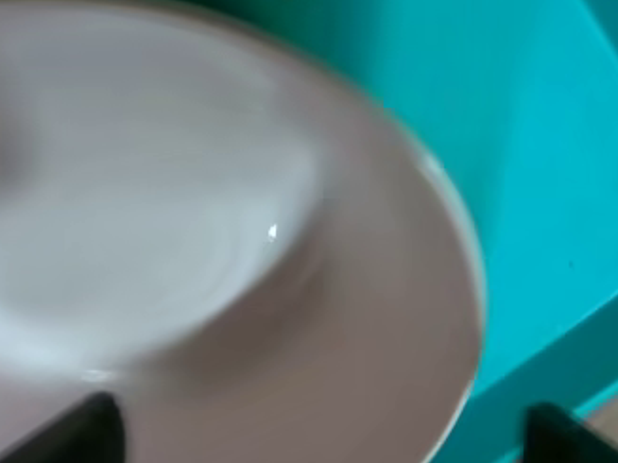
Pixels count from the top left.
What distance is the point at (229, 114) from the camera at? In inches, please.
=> 4.3 inches
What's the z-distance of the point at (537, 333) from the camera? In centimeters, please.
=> 16.6 centimeters
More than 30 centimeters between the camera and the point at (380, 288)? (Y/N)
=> N
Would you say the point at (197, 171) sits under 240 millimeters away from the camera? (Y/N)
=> Y
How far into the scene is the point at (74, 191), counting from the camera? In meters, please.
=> 0.116 meters
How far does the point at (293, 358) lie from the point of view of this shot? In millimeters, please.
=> 135 millimeters
